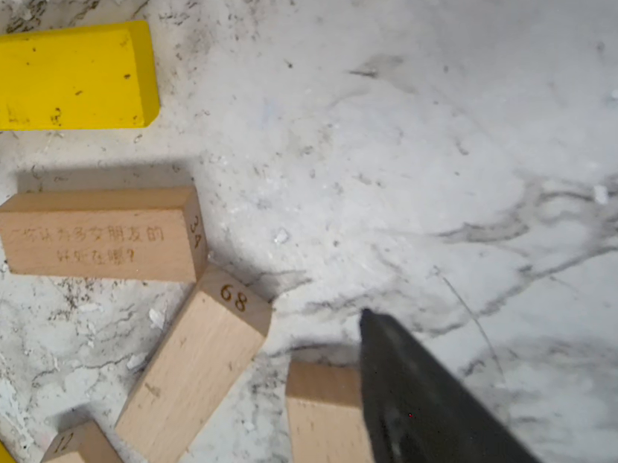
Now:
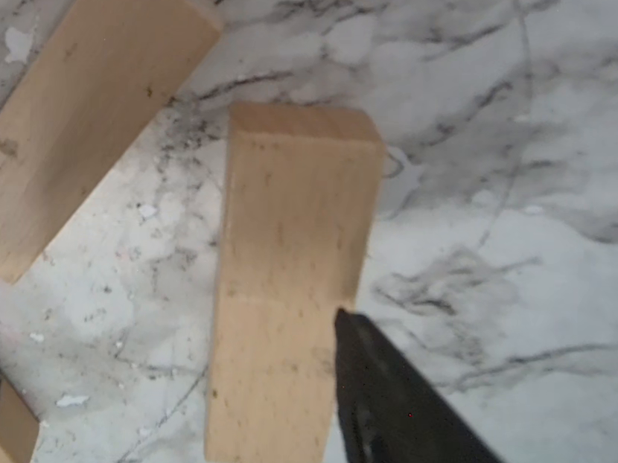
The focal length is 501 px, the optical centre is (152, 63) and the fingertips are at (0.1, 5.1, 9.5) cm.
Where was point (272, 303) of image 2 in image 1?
out of view
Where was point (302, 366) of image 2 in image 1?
out of view
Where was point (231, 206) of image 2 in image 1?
[293, 440]
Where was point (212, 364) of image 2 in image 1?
out of view
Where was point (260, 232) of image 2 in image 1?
[316, 460]
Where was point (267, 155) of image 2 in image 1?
[309, 411]
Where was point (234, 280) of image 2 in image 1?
out of view
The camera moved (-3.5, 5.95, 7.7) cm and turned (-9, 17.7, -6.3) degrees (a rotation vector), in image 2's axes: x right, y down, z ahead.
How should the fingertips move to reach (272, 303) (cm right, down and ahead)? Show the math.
Match in image 1: out of view, so can't triangulate
Depth by eye ≈ 11.0 cm
Right of the camera ≈ 2.6 cm
Down from the camera ≈ 4.9 cm
From the fingertips = (right, down, depth) - fingertips = (2.6, 4.9, 11.0) - (0.1, 5.1, 9.5) = (2.5, -0.2, 1.5) cm
Is that point where the fingertips would close? maybe
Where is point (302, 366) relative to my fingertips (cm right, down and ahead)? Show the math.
Match in image 1: out of view, so can't triangulate
Depth by eye ≈ 11.5 cm
Right of the camera ≈ 3.4 cm
Down from the camera ≈ 6.5 cm
From the fingertips = (right, down, depth) - fingertips = (3.4, 6.5, 11.5) - (0.1, 5.1, 9.5) = (3.3, 1.4, 2.0) cm
Is that point where the fingertips would close? no
